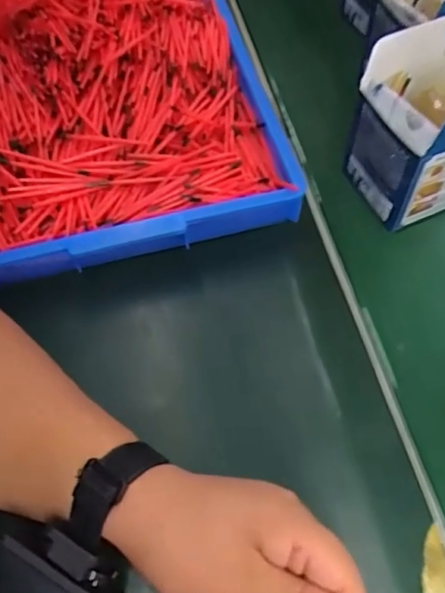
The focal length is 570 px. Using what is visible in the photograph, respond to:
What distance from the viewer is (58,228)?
461mm

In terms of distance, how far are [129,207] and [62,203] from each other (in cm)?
5.4

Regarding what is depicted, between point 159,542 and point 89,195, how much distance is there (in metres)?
0.285

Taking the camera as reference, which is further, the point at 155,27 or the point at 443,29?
the point at 155,27

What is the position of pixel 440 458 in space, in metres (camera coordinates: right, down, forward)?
(0.198, 0.148, 0.529)

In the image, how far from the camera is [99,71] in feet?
1.592

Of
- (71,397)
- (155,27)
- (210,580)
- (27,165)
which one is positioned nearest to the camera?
(210,580)

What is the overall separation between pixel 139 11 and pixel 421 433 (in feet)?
1.564

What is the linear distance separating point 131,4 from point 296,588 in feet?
1.620

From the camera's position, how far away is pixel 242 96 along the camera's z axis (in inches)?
19.46

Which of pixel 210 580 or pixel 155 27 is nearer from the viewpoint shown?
pixel 210 580

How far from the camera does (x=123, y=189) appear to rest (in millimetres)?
476

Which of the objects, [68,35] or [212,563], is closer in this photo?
[212,563]

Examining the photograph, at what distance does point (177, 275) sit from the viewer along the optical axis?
1.637 ft

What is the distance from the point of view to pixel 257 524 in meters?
0.284

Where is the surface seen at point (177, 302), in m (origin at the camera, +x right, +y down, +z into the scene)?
(-0.040, 0.005, 0.508)

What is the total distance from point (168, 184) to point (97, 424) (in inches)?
8.84

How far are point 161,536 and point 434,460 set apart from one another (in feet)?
1.089

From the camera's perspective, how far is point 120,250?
0.435 m

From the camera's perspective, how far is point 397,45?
42.1cm

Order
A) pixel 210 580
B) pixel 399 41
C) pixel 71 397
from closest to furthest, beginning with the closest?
1. pixel 210 580
2. pixel 71 397
3. pixel 399 41

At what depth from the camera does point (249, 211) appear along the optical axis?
43.4 centimetres

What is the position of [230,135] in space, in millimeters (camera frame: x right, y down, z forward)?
(7, -138, 484)
